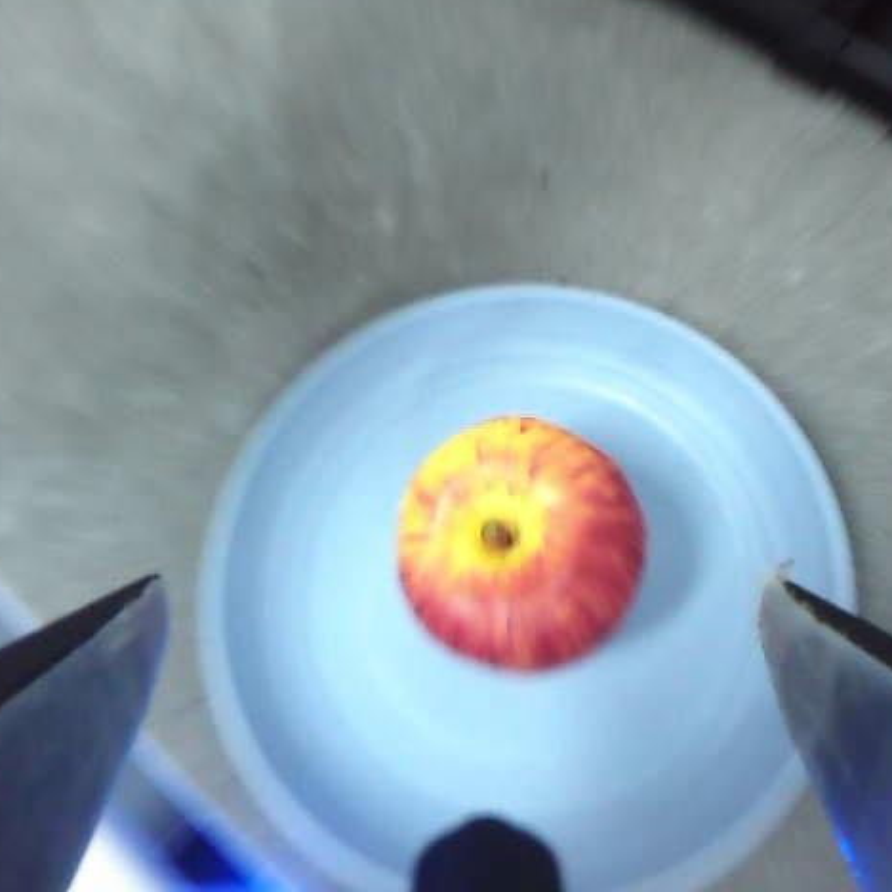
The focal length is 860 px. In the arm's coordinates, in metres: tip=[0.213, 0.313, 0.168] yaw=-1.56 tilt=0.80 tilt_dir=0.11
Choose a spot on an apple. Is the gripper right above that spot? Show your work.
Apple: pixel (521, 547)
Going straight down, the gripper lands at: (520, 713)
Gap right in the picture ~ 0.004 m
Gap up in the picture ~ 0.031 m
Picture right, in the arm's axes = (cos(yaw), sin(yaw)) = (cos(-1.56), sin(-1.56)) = (0.011, -1.000)
Picture up, in the arm's axes = (-sin(yaw), cos(yaw)) = (1.000, 0.011)
Move = gap right * picture right + gap up * picture up = 0.004 * (0.011, -1.000) + 0.031 * (1.000, 0.011) = (0.031, -0.004) m
Goal = tip + move = (0.213, 0.313) + (0.031, -0.004) = (0.244, 0.309) m
Length of the move = sqrt(0.031**2 + (-0.004)**2) = 0.031 m
Lined up (within 0.02 m)? 0.031 >= 0.02, so no
